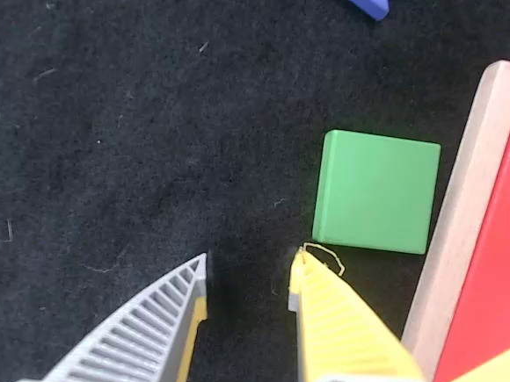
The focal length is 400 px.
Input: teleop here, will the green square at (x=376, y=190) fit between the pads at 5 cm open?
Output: Yes.
